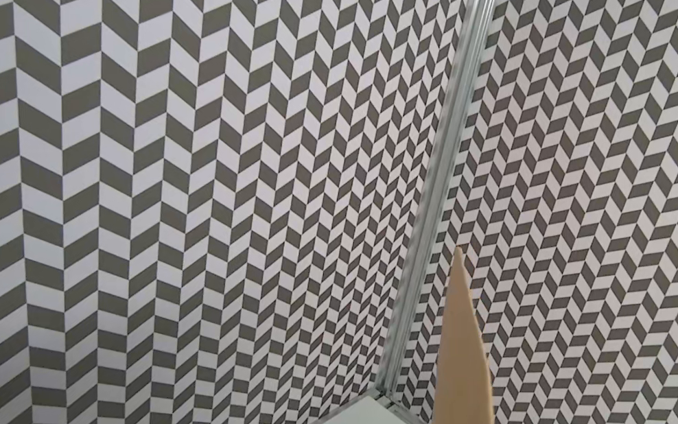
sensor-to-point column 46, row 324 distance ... 0.482 metres.
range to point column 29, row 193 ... 0.440 metres.
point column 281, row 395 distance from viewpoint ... 0.725 metres.
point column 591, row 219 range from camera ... 0.606 metres.
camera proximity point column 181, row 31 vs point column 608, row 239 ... Point column 181, row 31.
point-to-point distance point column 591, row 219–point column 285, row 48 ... 0.453 metres.
